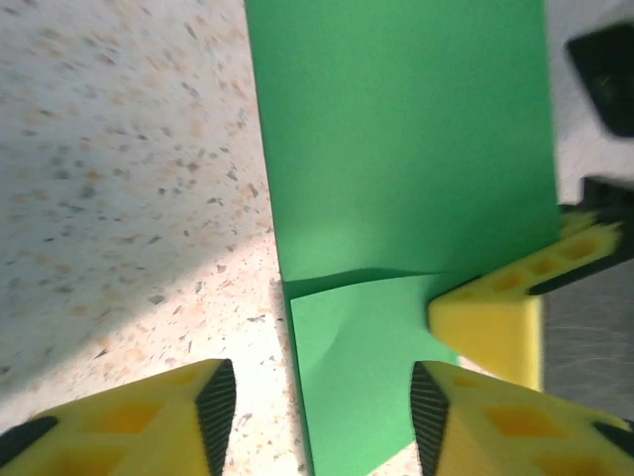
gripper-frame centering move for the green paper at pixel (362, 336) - right 15 millimetres; down 29 millimetres
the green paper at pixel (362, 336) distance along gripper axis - 48 millimetres
